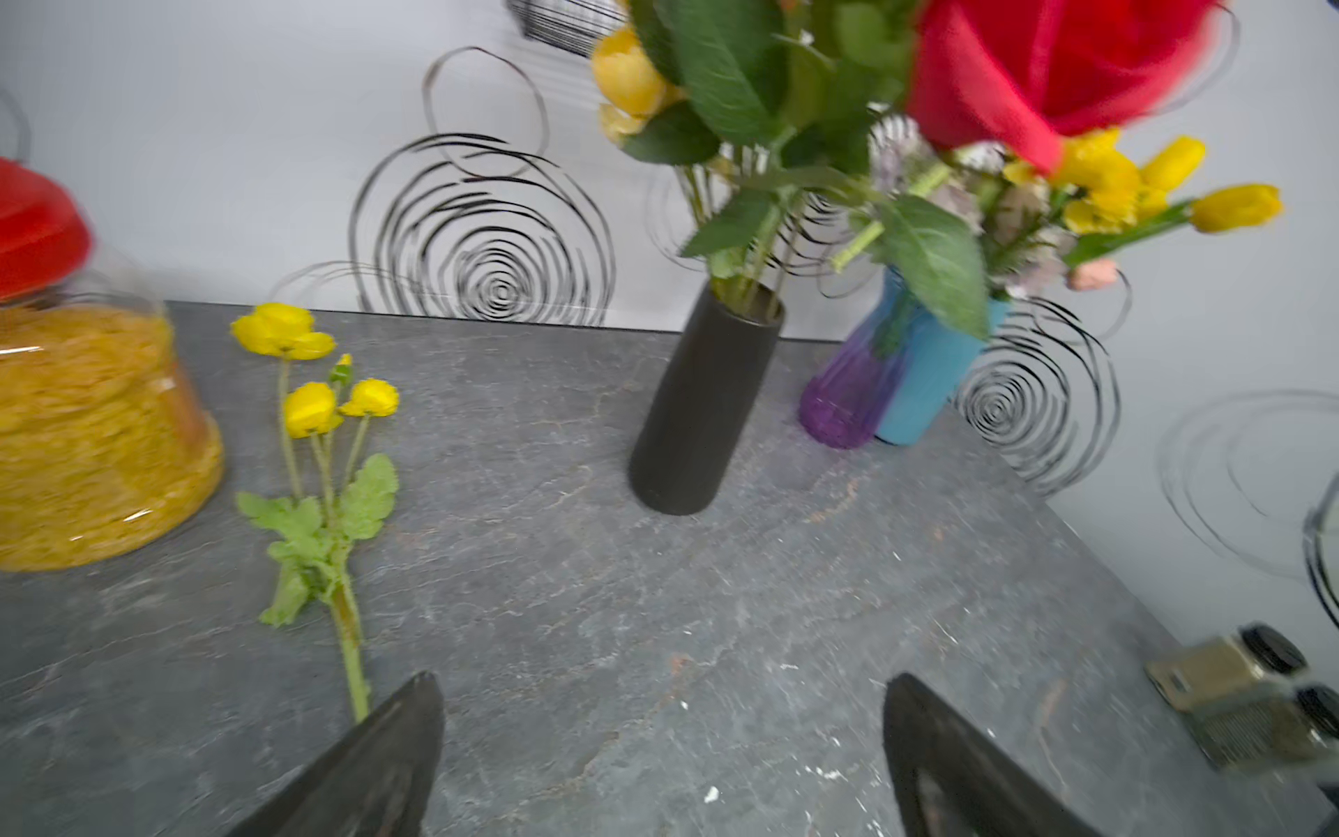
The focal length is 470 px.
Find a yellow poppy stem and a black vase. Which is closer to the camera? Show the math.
Yellow poppy stem: pixel (286, 440), depth ≈ 40.6 cm
Black vase: pixel (718, 364), depth ≈ 36.5 cm
Comparison: 36.5 < 40.6
Closer: black vase
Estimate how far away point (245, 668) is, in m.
0.294
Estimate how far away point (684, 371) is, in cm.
38.1
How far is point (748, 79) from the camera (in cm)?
19.0
